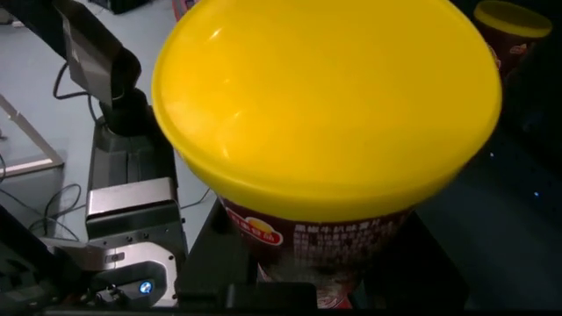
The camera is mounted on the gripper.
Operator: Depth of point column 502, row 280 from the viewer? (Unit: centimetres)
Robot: 32cm
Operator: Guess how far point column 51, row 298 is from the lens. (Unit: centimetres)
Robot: 34cm
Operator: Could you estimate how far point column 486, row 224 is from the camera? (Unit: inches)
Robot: 14in
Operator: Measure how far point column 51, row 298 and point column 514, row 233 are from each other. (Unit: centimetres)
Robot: 57cm
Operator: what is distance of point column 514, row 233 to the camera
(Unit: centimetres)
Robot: 36cm
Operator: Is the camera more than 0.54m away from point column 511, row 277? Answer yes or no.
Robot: no
